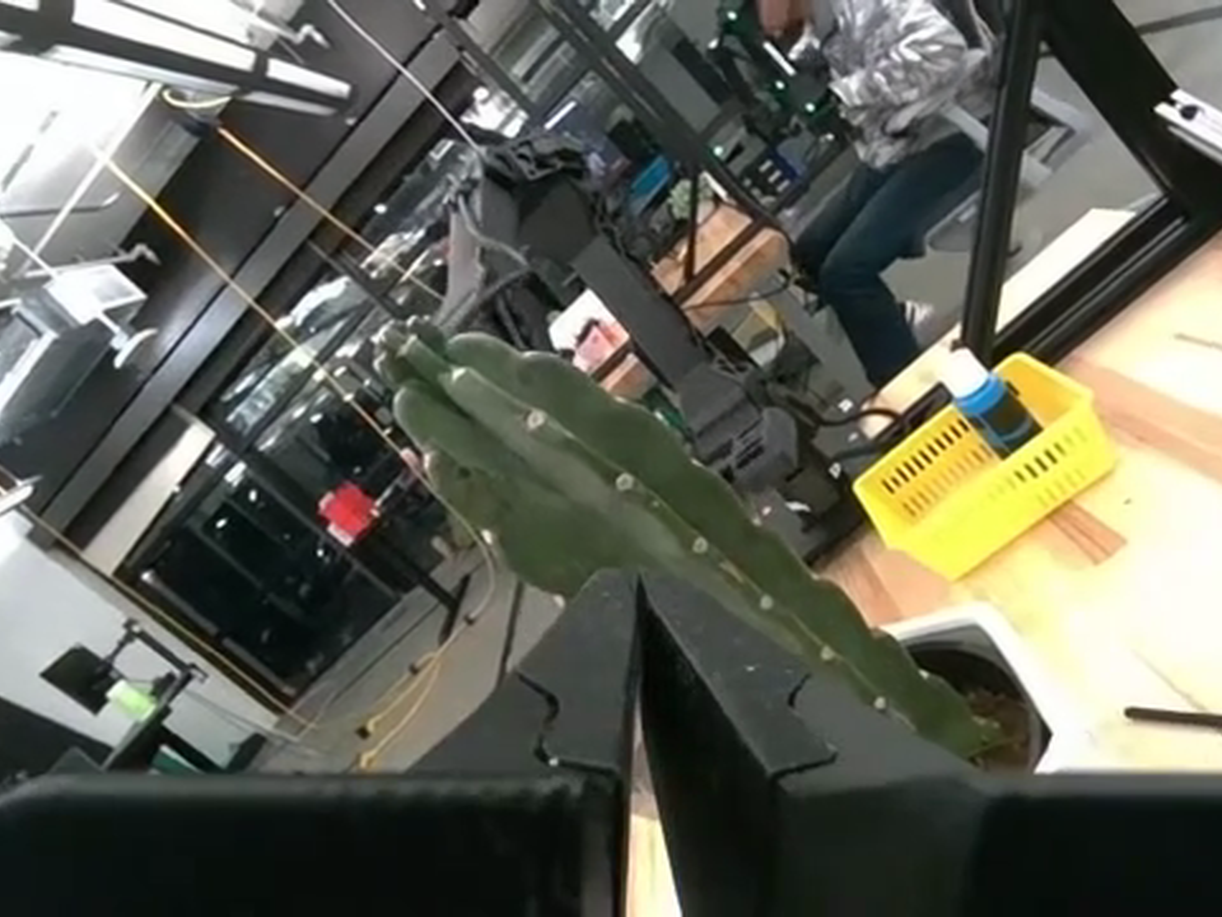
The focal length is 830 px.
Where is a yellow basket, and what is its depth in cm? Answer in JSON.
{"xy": [981, 505], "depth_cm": 53.5}
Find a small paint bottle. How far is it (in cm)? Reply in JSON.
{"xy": [994, 408], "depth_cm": 55.6}
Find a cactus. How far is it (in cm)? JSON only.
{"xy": [556, 462], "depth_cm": 24.8}
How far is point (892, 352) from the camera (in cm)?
222.5
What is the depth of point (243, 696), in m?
4.731
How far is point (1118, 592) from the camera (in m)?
0.455
